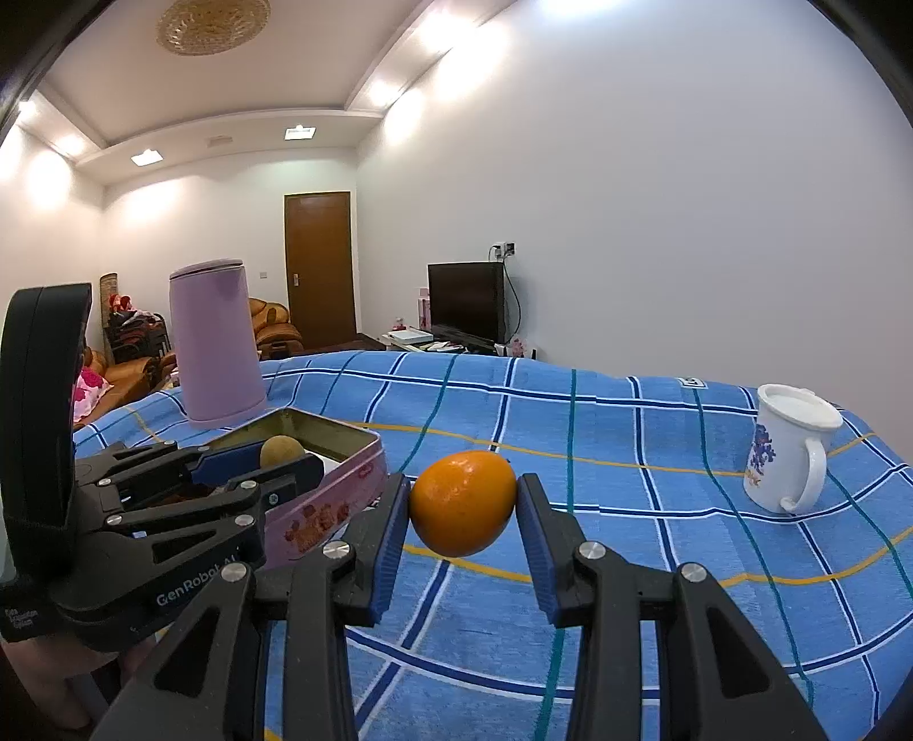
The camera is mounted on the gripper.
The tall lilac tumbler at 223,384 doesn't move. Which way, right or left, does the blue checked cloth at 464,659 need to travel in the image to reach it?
left
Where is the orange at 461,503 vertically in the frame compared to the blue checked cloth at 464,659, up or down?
up
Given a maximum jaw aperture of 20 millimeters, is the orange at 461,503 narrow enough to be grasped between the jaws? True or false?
false
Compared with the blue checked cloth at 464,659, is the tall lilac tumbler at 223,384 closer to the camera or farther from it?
farther
